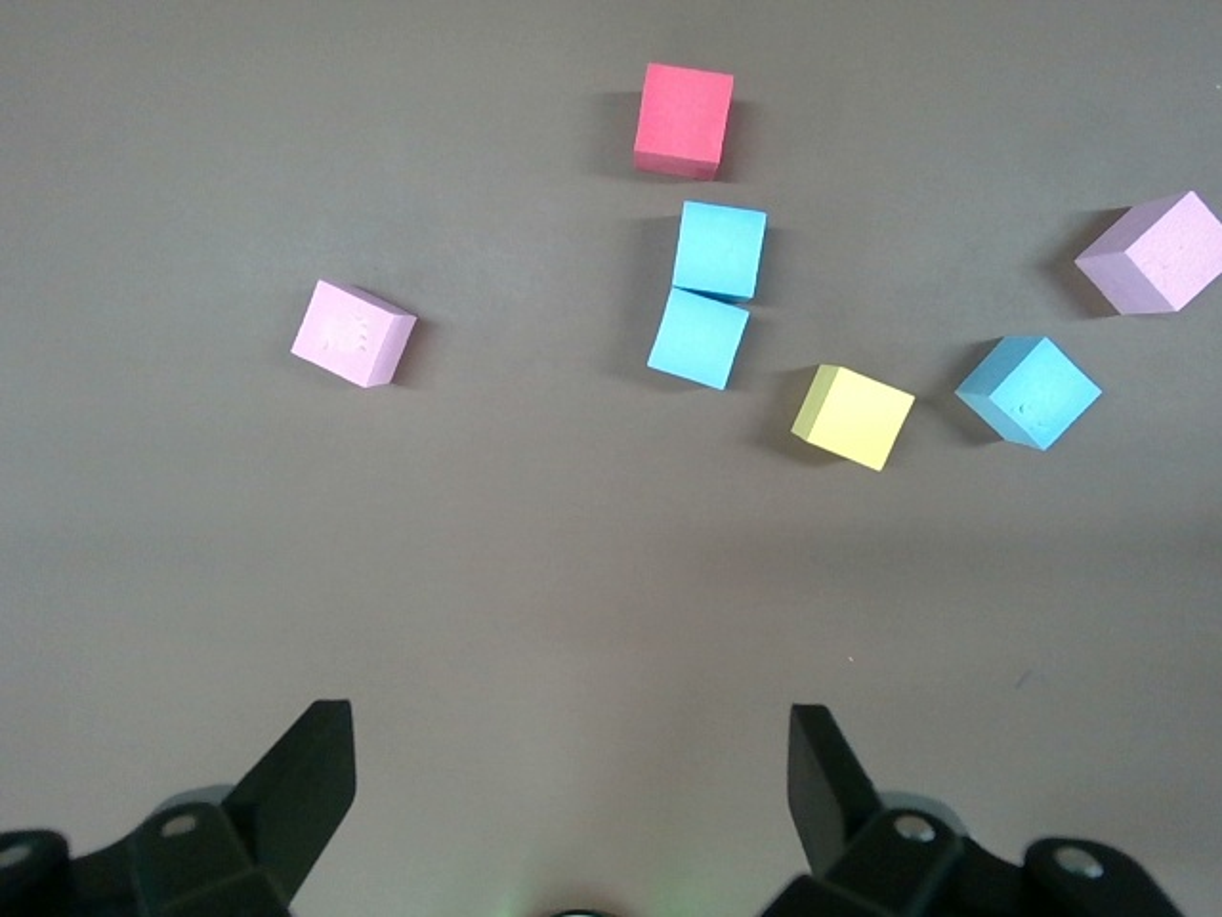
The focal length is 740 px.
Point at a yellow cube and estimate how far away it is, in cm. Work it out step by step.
Position in the image: (850, 415)
Edge pixels: (836, 454), (868, 378)
Apparent size = √((868 - 836)² + (454 - 378)²) = 82 px
Actual size ≈ 6.0 cm
Distance = focal length · actual size / apparent size = 740 · 6.0 / 82 = 54.1 cm
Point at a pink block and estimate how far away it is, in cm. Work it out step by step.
Position in the image: (684, 104)
Edge pixels: (641, 115), (724, 128)
Apparent size = √((724 - 641)² + (128 - 115)²) = 84 px
Actual size ≈ 5.9 cm
Distance = focal length · actual size / apparent size = 740 · 5.9 / 84 = 52.0 cm
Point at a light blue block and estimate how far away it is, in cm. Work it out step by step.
Position in the image: (1028, 390)
Edge pixels: (990, 354), (1065, 428)
Apparent size = √((1065 - 990)² + (428 - 354)²) = 105 px
Actual size ≈ 7.9 cm
Distance = focal length · actual size / apparent size = 740 · 7.9 / 105 = 55.7 cm
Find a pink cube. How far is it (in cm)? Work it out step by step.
Position in the image: (354, 333)
Edge pixels: (306, 311), (400, 357)
Apparent size = √((400 - 306)² + (357 - 311)²) = 105 px
Actual size ≈ 7.7 cm
Distance = focal length · actual size / apparent size = 740 · 7.7 / 105 = 54.3 cm
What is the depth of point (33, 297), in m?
0.616
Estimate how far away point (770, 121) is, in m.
0.573
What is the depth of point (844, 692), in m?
0.651
